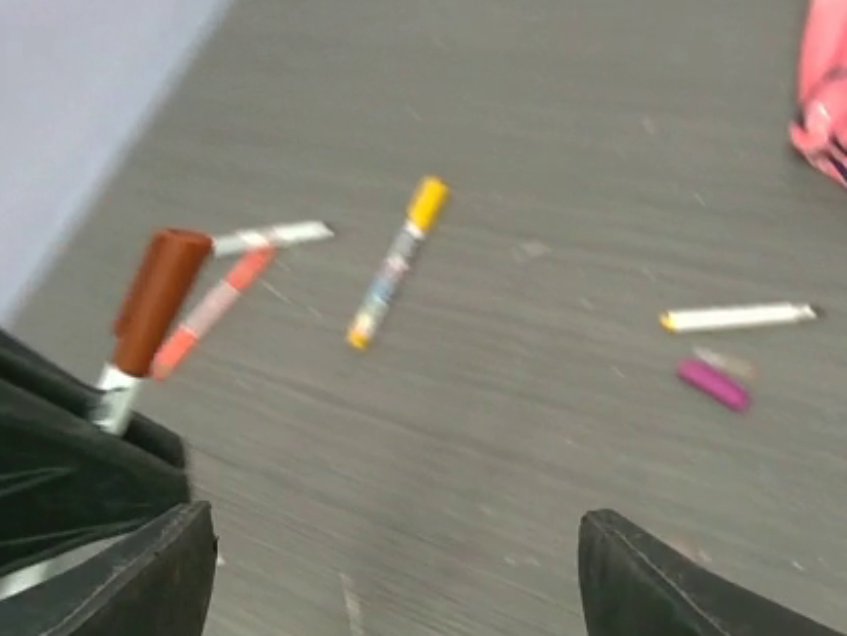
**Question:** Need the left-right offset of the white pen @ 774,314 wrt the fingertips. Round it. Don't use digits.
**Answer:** Right: twenty-one centimetres

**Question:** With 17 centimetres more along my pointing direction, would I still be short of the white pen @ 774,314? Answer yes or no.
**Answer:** Yes

